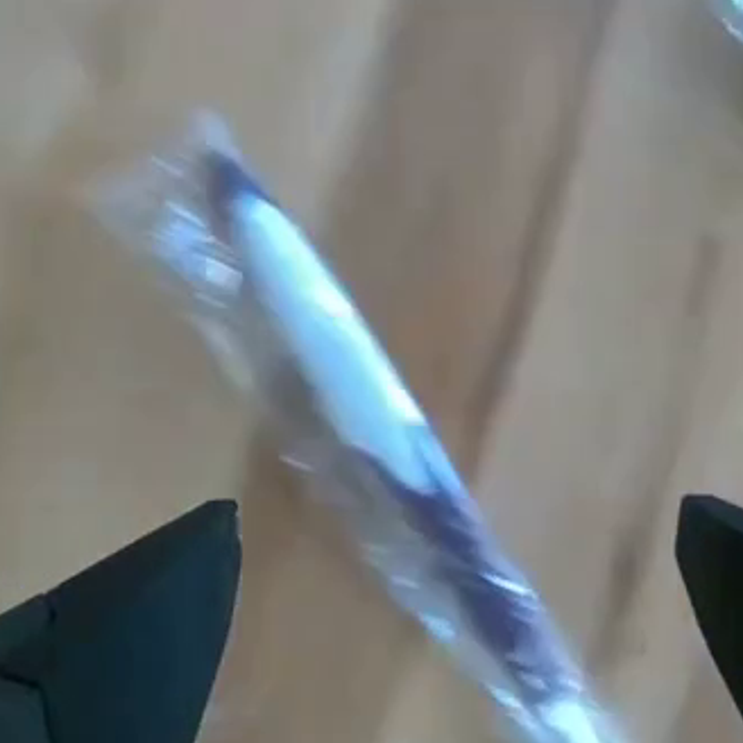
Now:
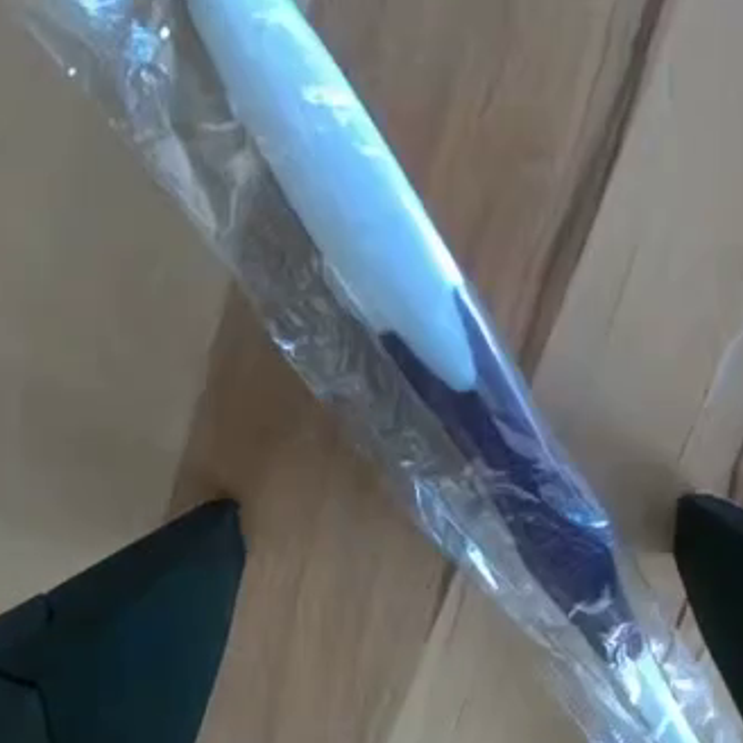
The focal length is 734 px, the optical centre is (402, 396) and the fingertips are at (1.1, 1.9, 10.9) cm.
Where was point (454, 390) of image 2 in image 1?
[415, 492]
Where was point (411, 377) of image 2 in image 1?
[387, 482]
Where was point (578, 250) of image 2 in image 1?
[498, 393]
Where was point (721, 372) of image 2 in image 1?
[609, 483]
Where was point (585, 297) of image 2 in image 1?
[511, 435]
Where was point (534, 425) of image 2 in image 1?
[474, 518]
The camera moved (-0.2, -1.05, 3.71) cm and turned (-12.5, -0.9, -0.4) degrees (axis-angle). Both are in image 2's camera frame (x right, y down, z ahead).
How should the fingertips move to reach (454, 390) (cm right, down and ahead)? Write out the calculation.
Same point in image 1: (415, 492)
Lens distortion: small
Without the rotation = (415, 492) rotated by (12.5, 0.9, 0.4) degrees = (426, 331)
Disparity in y = 331 − 390 = -59 px
Pixels from centre = 331 − 396 = -65 px
Depth = (focal length × move down − pixels from centre × move ahead) ÷ disparity = (734 × (-1.05) − (-65) × 3.71) ÷ (-59) = (-770.7 − (-241.15)) ÷ (-59) = -529.55 ÷ (-59) = 9.0 cm
Right of the camera = (x − centre x) × depth ÷ focal length = (454 − 402) × 9.0 ÷ 734 = 0.6 cm
Down from the camera = (y − centre y) × depth ÷ focal length = (390 − 396) × 9.0 ÷ 734 = -0.1 cm
Offset = (right, down, depth) − fingertips = (0.6, -0.1, 9.0) − (1.1, 1.9, 10.9) = (-0.5, -2.0, -1.9) cm
Between the fingers? no
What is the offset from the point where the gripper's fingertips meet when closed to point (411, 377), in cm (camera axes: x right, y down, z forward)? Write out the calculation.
Same point in image 1: (387, 482)
Lens distortion: small
Without the rotation = (387, 482) rotated by (12.5, 0.9, 0.4) degrees = (399, 321)
Disparity in y = 321 − 377 = -56 px
Pixels from centre = 321 − 396 = -75 px
Depth = (focal length × move down − pixels from centre × move ahead) ÷ disparity = (734 × (-1.05) − (-75) × 3.71) ÷ (-56) = (-770.7 − (-278.25)) ÷ (-56) = -492.45 ÷ (-56) = 8.8 cm
Right of the camera = (x − centre x) × depth ÷ focal length = (411 − 402) × 8.8 ÷ 734 = 0.1 cm
Down from the camera = (y − centre y) × depth ÷ focal length = (377 − 396) × 8.8 ÷ 734 = -0.2 cm
Offset = (right, down, depth) − fingertips = (0.1, -0.2, 8.8) − (1.1, 1.9, 10.9) = (-1.0, -2.1, -2.1) cm
Between the fingers? no
